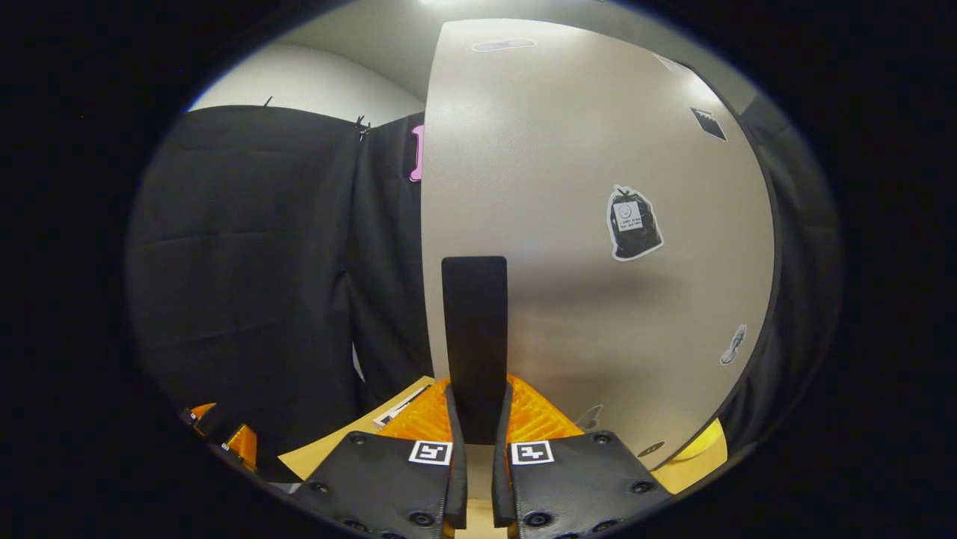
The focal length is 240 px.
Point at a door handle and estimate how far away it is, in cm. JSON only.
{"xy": [474, 337], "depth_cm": 11.2}
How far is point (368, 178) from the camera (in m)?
0.980
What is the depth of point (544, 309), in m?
0.153
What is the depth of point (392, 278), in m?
0.951
